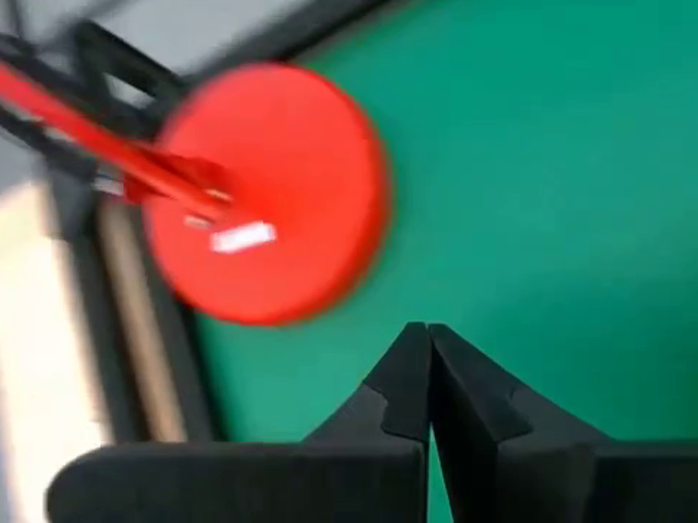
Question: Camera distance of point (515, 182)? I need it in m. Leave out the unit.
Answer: 0.231

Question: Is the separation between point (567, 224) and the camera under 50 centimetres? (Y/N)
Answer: Y

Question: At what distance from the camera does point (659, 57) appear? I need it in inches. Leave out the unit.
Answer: 8.2

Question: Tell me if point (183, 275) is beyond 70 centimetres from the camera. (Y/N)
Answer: N

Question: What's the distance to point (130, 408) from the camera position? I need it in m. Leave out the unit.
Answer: 0.290

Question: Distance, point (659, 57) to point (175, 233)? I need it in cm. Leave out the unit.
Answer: 26.3

